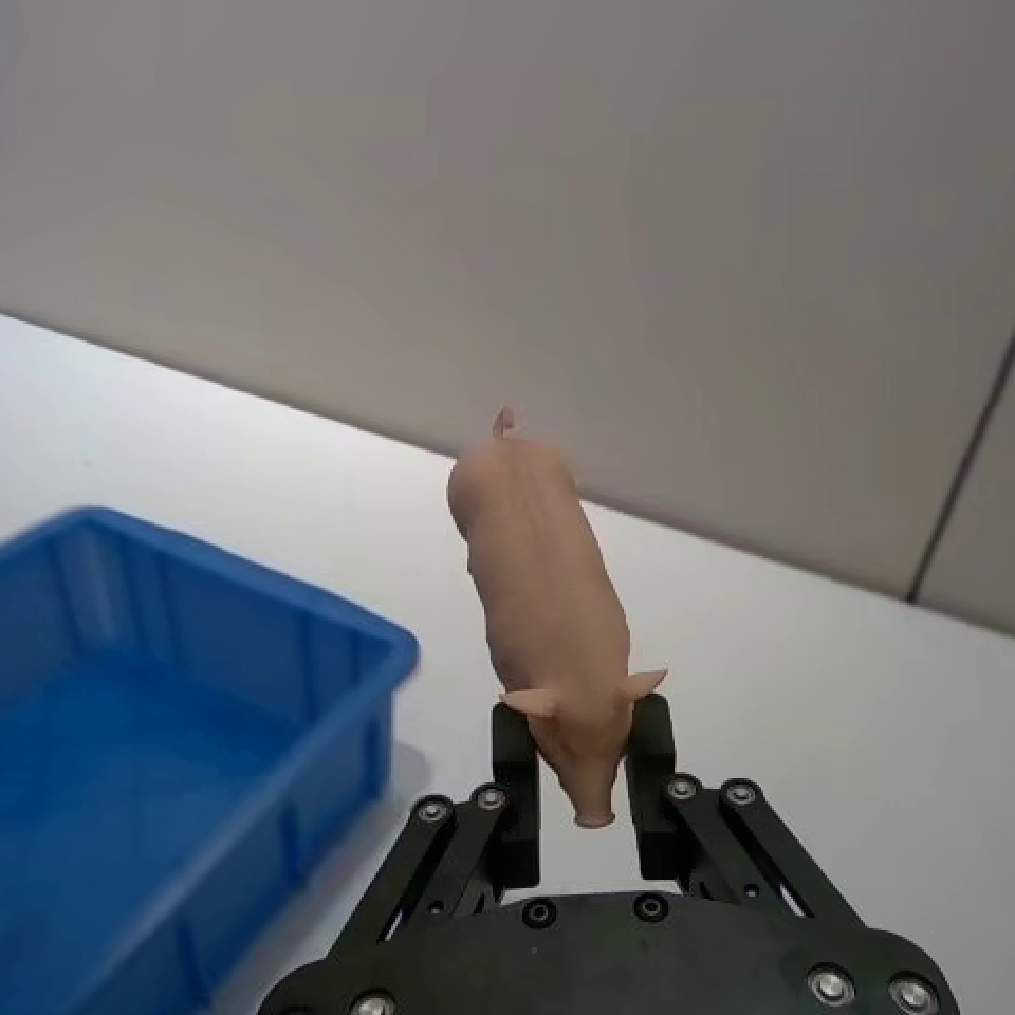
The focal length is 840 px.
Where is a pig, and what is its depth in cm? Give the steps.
Position in the image: (557, 635)
Endpoints: (472, 448), (619, 762)
Apparent span = sqrt((619 - 472)**2 + (762 - 448)**2) = 347 px
Physical span ~ 7.3 cm
Depth = focal length * physical span / apparent span = 840 * 7.3 / 347 = 17.7 cm
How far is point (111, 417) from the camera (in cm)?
56.9
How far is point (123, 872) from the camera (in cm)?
29.6
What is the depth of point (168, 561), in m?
0.35
